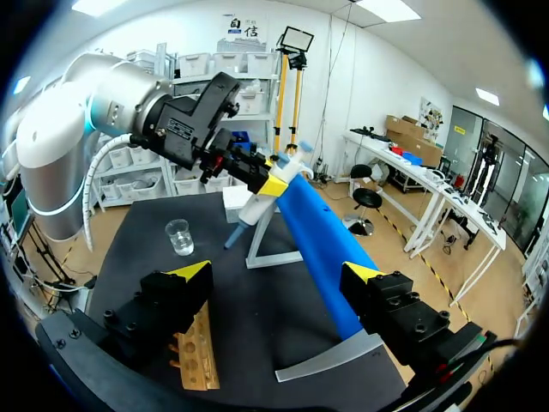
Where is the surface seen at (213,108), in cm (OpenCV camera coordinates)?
(-6.4, -9.1, 15.5)

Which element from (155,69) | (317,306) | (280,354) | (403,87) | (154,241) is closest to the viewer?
(280,354)

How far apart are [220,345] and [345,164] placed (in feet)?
9.681

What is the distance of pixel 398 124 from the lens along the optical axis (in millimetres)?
2305

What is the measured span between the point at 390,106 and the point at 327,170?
5.731ft

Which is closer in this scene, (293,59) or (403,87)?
(293,59)

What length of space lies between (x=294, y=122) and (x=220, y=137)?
188.2 centimetres

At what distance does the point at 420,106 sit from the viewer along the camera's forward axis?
101.67 inches

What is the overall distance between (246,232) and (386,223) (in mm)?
1951

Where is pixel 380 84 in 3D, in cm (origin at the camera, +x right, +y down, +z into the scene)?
(170.3, -193.1, 220.8)

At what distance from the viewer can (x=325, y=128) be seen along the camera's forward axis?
7.999 ft

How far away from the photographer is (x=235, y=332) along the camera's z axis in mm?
281

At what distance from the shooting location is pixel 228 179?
1834 millimetres

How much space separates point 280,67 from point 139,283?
1838 mm

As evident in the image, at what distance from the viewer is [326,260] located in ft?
0.558

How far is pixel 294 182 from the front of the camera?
0.266 m

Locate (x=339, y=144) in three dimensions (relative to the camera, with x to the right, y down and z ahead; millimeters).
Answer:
(955, -874, 2642)

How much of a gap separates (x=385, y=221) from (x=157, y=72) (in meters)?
2.948

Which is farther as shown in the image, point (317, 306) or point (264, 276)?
point (264, 276)

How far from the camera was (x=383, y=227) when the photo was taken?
1835mm

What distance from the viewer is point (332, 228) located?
0.174 m

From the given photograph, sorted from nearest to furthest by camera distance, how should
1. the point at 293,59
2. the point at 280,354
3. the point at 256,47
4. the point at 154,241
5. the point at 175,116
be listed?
1. the point at 175,116
2. the point at 280,354
3. the point at 154,241
4. the point at 293,59
5. the point at 256,47

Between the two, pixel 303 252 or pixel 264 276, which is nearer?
pixel 303 252
